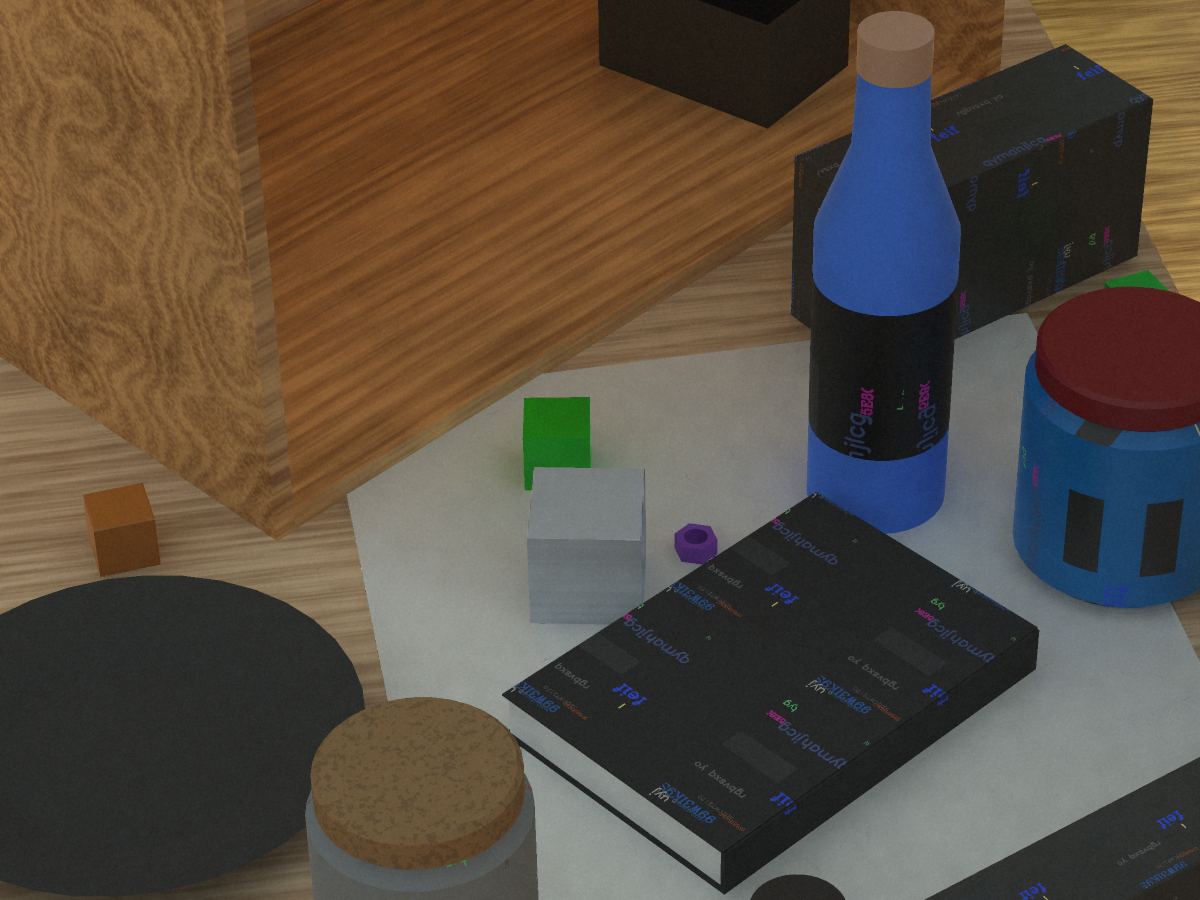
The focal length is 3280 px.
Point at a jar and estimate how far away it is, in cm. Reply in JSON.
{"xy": [421, 807], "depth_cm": 107.0}
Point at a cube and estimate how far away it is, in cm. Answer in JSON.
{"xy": [586, 544], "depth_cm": 133.1}
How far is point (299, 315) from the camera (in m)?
1.518
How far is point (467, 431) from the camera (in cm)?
146.1
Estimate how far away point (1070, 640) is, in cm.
134.5
